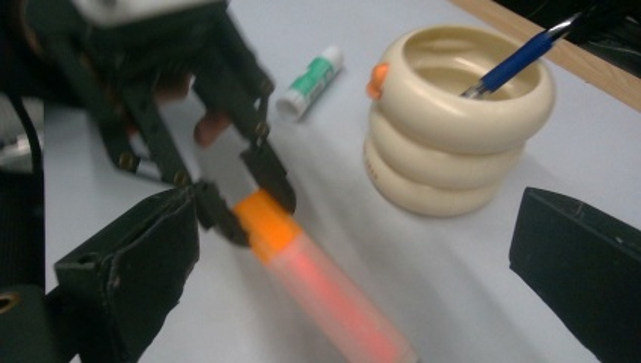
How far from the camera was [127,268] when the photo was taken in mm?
61

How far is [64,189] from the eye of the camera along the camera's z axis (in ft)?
0.823

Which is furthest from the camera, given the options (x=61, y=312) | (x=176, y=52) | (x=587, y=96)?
(x=587, y=96)

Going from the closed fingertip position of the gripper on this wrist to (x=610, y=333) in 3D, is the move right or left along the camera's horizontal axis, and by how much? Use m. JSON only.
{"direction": "right", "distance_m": 0.047}

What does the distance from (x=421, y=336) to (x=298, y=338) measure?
0.071 metres

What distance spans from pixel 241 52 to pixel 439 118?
4.13 inches

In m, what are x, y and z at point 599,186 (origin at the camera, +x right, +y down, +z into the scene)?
(0.220, 0.005, 0.256)

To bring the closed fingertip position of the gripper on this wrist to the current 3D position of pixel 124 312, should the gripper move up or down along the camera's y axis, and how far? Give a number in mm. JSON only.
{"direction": "down", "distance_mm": 18}

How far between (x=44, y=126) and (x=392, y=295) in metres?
0.329

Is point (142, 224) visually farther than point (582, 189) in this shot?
No

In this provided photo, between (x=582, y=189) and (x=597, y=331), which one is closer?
(x=597, y=331)

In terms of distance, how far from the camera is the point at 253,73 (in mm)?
163

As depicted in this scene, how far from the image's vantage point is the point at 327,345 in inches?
7.32

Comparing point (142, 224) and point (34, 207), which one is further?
point (34, 207)

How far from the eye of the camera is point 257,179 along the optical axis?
0.593 ft

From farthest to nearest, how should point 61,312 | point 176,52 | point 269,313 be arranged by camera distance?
point 269,313 > point 176,52 > point 61,312

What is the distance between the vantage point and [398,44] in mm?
199

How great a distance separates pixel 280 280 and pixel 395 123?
0.110 meters

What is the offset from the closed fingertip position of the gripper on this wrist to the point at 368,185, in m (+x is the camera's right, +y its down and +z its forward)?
(0.029, -0.003, 0.144)

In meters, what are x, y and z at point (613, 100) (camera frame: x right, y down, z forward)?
(0.289, -0.079, 0.322)

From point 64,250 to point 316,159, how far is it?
18.9 centimetres

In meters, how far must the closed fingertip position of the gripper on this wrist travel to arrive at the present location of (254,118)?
0.078

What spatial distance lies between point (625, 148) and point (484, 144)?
20.8cm

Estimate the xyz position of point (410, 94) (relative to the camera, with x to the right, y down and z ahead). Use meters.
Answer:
(0.049, -0.046, 0.176)

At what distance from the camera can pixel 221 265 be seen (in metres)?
0.215

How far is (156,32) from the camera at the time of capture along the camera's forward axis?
0.439 feet

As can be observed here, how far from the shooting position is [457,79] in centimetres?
24.3
